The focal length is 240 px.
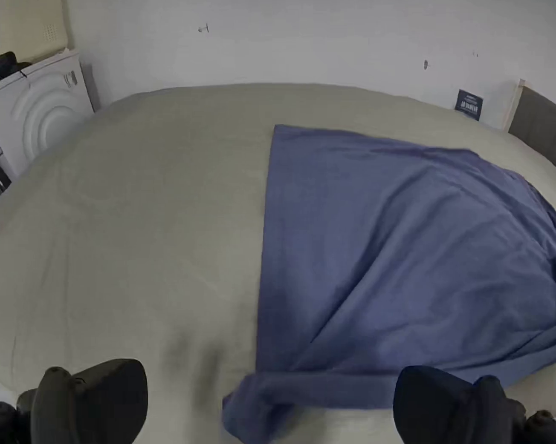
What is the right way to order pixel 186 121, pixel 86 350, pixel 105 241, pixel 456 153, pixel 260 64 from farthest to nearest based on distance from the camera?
pixel 260 64 > pixel 186 121 > pixel 456 153 > pixel 105 241 > pixel 86 350

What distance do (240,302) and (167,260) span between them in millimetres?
94

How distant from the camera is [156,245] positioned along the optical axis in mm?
249

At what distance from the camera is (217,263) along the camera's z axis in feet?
0.765

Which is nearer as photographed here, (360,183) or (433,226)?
(433,226)

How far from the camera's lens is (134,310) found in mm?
194

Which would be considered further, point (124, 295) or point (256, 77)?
point (256, 77)

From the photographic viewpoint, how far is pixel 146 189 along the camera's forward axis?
0.324 m

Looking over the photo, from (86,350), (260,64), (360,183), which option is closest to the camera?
(86,350)

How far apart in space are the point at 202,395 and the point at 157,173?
32.5cm

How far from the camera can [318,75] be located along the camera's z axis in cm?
94.6

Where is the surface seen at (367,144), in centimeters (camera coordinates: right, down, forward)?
(15.7, -14.0, 40.0)

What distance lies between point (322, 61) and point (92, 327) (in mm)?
1143

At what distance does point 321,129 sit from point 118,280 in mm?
431

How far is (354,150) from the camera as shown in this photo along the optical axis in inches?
15.21

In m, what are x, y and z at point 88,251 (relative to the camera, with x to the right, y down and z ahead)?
(-0.241, 0.029, 0.243)

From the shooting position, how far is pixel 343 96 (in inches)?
29.31

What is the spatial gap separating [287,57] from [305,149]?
2.570 ft

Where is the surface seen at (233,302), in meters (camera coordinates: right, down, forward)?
(-0.040, 0.072, 0.206)

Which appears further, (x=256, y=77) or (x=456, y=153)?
(x=256, y=77)

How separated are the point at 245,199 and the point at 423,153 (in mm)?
346

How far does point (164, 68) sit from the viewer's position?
91.1cm

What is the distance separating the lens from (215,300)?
0.207 metres
